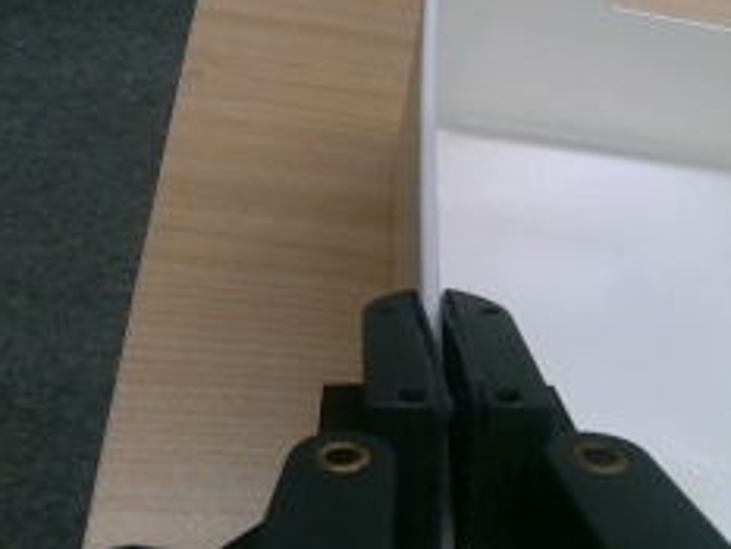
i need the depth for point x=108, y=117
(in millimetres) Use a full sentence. Point x=108, y=117 sits 1054 millimetres from the camera.
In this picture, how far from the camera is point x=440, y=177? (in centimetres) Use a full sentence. The estimated depth of point x=440, y=177 from the camera is 24.1 centimetres.
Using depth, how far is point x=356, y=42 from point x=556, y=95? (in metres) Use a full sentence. Measured in 3D, the distance from point x=356, y=42 to point x=556, y=95 is 0.088 metres.
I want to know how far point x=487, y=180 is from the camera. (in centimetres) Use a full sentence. In this image, the depth of point x=487, y=180 is roughly 24.3 centimetres.
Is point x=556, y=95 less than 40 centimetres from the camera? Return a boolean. True
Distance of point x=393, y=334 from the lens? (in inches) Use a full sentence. From the viewpoint of this photo, point x=393, y=334 is 3.7 inches away.
